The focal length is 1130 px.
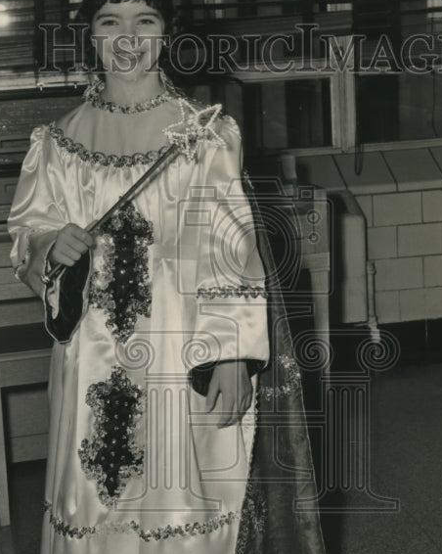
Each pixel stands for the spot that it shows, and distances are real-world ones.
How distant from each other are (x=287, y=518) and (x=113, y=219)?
0.76m

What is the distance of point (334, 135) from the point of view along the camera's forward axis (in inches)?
206

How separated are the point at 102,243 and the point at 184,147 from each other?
0.25 m

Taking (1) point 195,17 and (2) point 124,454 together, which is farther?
(1) point 195,17

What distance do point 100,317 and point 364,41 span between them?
3.05 meters

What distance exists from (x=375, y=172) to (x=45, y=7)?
163cm

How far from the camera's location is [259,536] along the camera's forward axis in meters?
2.46

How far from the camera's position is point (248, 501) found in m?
2.43

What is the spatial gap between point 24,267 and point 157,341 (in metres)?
0.32

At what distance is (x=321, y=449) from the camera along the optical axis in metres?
3.99

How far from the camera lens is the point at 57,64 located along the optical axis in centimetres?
460

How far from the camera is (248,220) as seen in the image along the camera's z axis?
7.60 feet

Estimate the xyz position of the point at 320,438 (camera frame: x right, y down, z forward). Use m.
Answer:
(0.36, 0.58, 4.09)

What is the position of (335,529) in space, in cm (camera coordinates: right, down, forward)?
(35, 76, 340)

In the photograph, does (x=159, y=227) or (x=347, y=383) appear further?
(x=347, y=383)

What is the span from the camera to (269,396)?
2453 mm

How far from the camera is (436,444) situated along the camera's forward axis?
4.01 m

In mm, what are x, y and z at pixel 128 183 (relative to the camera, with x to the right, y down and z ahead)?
(-187, -189, 2307)

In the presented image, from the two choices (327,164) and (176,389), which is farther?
(327,164)

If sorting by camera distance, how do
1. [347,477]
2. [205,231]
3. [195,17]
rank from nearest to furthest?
[205,231]
[347,477]
[195,17]

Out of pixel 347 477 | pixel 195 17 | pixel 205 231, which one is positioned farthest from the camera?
pixel 195 17

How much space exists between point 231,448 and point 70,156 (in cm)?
70

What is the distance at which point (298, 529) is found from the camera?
8.10ft
